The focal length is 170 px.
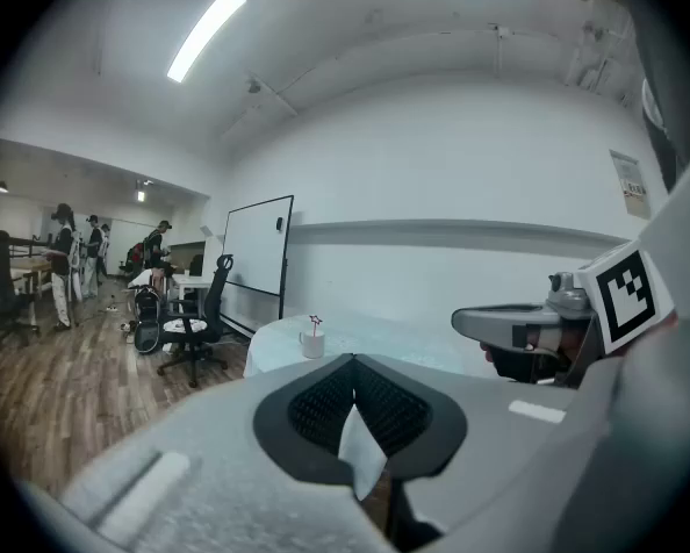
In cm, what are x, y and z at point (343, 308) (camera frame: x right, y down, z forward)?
(-1.6, 28.2, 153.2)

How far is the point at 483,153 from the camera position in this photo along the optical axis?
86.6 cm

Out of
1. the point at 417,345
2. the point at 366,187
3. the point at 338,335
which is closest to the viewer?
the point at 417,345

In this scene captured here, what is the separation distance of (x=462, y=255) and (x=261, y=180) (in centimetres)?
242.9

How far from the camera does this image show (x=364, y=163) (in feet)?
4.326

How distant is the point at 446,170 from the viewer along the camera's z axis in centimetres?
100.2

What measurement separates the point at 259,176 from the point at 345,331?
232.3 centimetres

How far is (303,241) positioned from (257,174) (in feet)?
4.452

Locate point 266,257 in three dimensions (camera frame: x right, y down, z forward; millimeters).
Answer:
(-749, -179, 1599)

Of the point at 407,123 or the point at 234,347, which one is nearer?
the point at 407,123

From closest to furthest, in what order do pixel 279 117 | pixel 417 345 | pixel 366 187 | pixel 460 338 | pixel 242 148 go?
pixel 417 345 < pixel 460 338 < pixel 366 187 < pixel 279 117 < pixel 242 148

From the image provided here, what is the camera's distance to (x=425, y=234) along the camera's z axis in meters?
1.214

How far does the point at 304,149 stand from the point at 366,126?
74.5 cm

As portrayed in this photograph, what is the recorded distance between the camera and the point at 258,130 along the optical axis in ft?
7.082

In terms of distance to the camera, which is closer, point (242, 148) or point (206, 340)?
point (206, 340)

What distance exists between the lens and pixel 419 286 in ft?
4.029

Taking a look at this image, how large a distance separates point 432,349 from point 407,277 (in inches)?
24.27

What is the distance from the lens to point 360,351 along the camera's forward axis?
74.3 centimetres

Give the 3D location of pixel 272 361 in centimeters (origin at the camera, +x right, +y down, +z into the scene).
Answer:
(-27.2, 31.9, 60.0)

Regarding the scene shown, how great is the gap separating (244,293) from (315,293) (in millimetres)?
1288

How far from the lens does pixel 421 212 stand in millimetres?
1089

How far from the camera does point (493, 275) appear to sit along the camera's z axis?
975 mm

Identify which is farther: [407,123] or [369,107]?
[369,107]
